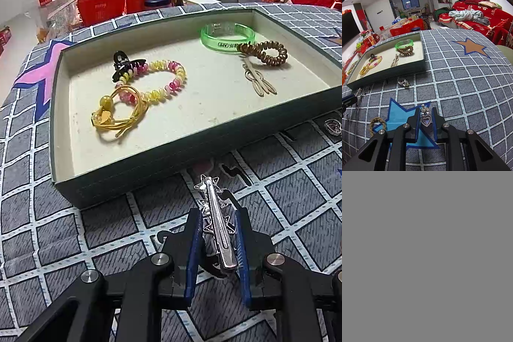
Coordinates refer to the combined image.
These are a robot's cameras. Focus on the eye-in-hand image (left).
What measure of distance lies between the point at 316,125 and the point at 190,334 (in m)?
0.199

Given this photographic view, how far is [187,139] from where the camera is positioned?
14.3 cm

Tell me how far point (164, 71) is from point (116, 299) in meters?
0.223

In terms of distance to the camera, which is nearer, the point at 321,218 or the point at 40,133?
the point at 321,218

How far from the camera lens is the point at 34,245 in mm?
149

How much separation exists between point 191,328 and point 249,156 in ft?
0.422

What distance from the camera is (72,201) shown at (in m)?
0.150

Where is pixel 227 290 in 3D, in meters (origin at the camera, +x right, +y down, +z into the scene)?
(0.030, 0.071, 0.121)

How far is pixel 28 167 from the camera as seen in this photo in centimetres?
18.9

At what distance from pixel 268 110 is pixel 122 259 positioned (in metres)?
0.141

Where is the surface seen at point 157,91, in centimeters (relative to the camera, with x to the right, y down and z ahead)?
(-1.5, -7.4, 20.9)

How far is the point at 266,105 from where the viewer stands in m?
0.194

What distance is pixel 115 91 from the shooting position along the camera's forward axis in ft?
0.696

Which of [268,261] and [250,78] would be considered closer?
[268,261]

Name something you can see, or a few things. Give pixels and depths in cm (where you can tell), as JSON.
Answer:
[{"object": "silver star hair clip", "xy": [217, 221], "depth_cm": 11.7}, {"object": "green bangle", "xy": [228, 36]}, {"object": "yellow cord bracelet", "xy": [117, 116]}, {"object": "brown coil hair tie", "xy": [267, 53]}, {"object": "small silver trinket", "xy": [340, 127], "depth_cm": 17.3}, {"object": "thin metal clip", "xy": [258, 79], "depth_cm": 21.2}]

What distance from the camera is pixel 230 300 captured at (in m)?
0.117

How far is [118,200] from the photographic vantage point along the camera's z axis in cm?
16.1
